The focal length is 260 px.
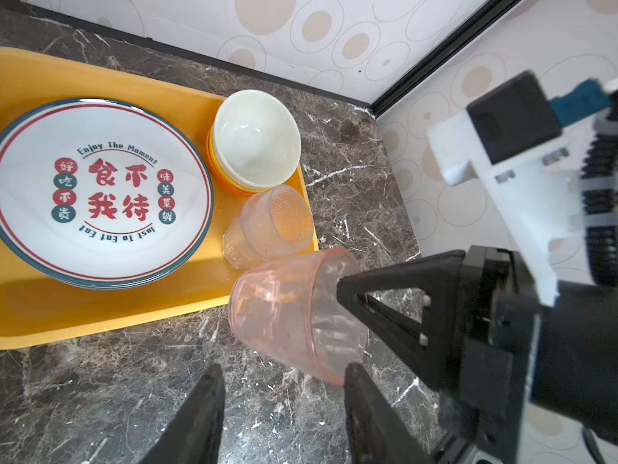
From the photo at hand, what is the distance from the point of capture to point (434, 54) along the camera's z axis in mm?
649

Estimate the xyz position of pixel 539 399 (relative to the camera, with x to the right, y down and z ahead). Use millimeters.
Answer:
(101, 69, 125)

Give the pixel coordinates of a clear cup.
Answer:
(269,224)

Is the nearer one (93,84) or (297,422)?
(93,84)

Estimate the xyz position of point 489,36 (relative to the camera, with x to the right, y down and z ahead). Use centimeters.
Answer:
(38.2, -39.0, 59.8)

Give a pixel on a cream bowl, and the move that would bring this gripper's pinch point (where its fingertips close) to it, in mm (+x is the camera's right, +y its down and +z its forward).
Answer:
[257,145], offset (-65, -167, 272)

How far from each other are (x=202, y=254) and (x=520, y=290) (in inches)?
12.42

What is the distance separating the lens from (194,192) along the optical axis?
311mm

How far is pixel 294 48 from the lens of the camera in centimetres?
52.3

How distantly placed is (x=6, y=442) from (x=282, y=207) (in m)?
0.31

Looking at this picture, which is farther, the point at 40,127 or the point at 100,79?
the point at 100,79

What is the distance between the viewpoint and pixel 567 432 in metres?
0.56

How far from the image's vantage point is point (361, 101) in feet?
2.44

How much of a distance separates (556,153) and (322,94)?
59.0cm

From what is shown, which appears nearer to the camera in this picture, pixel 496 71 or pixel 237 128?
pixel 237 128

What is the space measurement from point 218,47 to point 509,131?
0.50m

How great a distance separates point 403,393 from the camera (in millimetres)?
492

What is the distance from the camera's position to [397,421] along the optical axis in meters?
0.07

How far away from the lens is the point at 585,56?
50.2 cm
